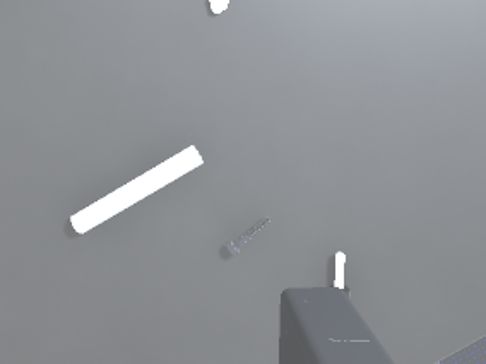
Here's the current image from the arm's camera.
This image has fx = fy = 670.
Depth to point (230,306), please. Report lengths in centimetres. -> 32.7 centimetres
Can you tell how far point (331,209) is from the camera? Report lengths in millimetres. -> 320 millimetres
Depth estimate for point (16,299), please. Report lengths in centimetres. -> 31.4 centimetres
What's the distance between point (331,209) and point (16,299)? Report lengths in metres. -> 0.156 metres
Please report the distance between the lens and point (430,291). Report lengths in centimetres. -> 33.6 centimetres
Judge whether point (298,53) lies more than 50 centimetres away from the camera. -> Nope
